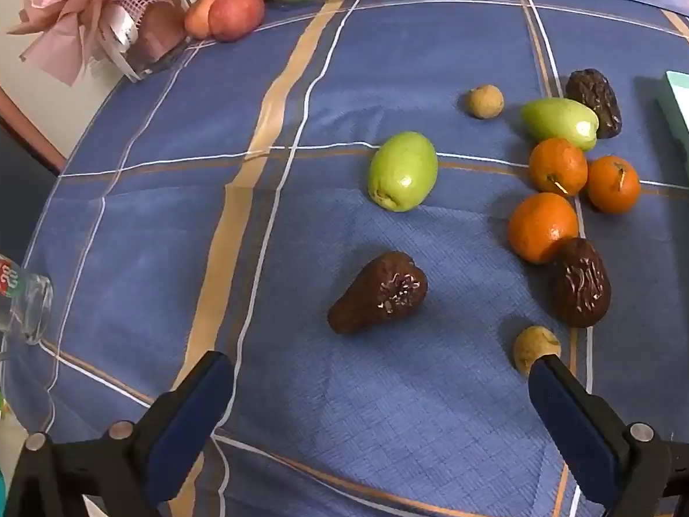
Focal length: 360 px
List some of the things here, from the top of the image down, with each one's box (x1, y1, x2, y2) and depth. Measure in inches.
dark brown date: [566, 69, 622, 139]; 7.8 in
small brown longan: [466, 85, 504, 119]; 8.7 in
dark brown date: [549, 238, 611, 328]; 5.7 in
dark brown date: [327, 251, 428, 335]; 6.7 in
small brown longan: [513, 326, 562, 377]; 6.0 in

